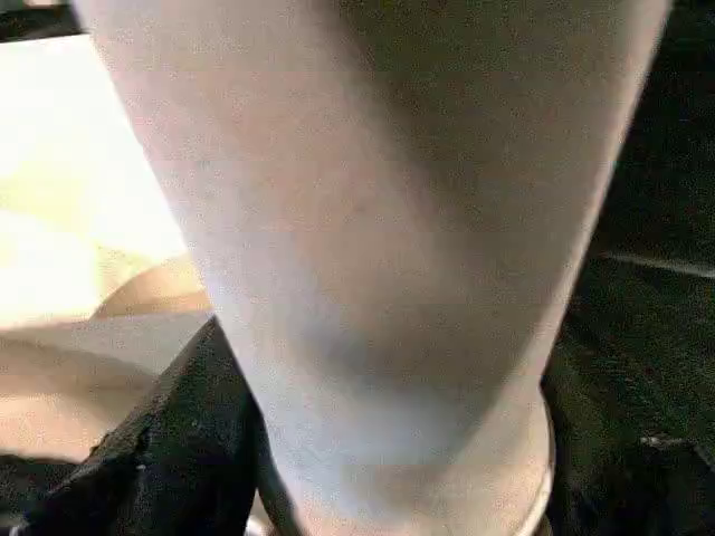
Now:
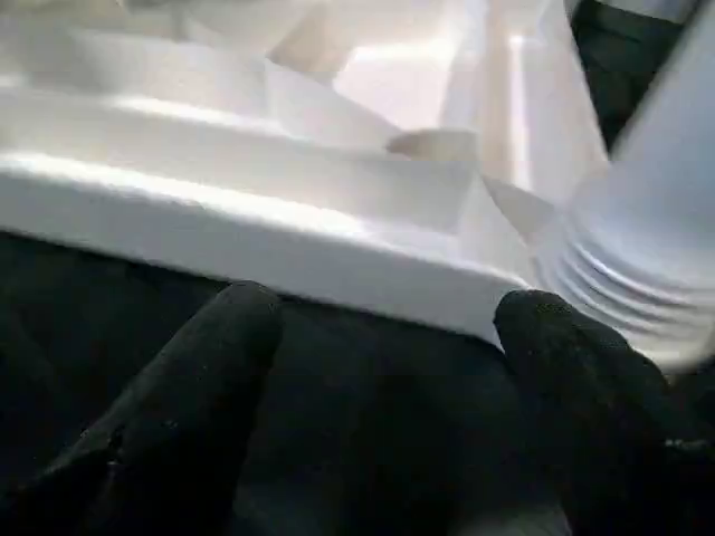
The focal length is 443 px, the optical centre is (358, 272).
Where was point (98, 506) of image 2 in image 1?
on the gripper
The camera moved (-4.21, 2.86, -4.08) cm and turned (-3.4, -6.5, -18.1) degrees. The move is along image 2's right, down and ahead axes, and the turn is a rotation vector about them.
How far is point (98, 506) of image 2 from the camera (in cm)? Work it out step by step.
In image 1: it moves with the camera, so can't triangulate
Estimated depth ≈ 5.1 cm
